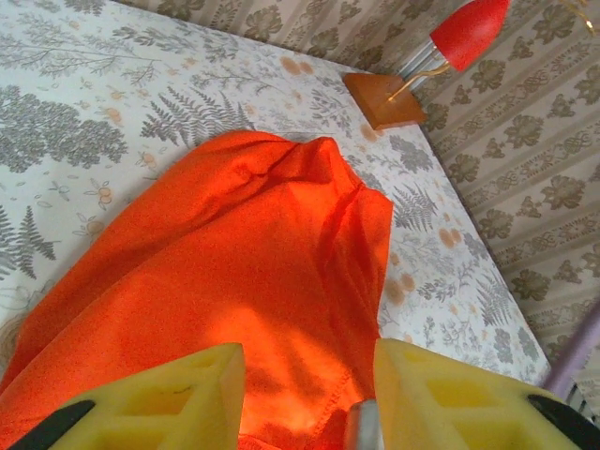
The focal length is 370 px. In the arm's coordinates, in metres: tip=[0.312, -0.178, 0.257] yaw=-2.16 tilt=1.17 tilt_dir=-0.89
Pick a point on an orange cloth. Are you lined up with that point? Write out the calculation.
Orange cloth: at (255, 246)
Where the gripper would land if it went straight down: (114, 438)
Gap right in the picture ≈ 0.069 m
Gap up in the picture ≈ 0.156 m
Picture right, in the arm's axes = (cos(yaw), sin(yaw)) = (cos(-2.16), sin(-2.16)) = (-0.556, -0.831)
Picture up, in the arm's axes = (-sin(yaw), cos(yaw)) = (0.831, -0.556)
Move = gap right × picture right + gap up × picture up = 0.069 × (-0.556, -0.831) + 0.156 × (0.831, -0.556) = (0.091, -0.144) m
New position = tip + move = (0.312, -0.178) + (0.091, -0.144) = (0.403, -0.322) m
Length of the move = √(0.091² + (-0.144)²) = 0.170 m
Lined up (within 0.02 m)? 0.170 ≥ 0.02, so no
